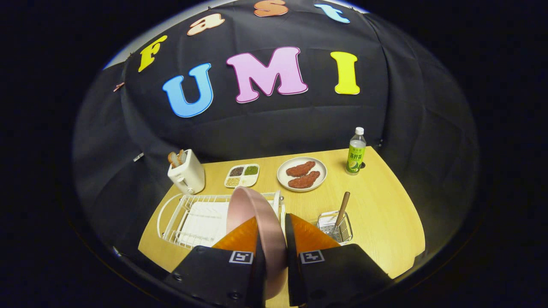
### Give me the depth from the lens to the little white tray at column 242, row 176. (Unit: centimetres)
~59.1 cm.

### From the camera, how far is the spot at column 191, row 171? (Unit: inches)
~19.8 in.

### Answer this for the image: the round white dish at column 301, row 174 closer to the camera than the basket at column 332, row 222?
No.

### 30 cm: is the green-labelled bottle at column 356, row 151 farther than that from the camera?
Yes.

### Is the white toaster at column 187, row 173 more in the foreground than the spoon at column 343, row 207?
No.

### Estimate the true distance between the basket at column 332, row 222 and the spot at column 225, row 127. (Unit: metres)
~0.660 m.

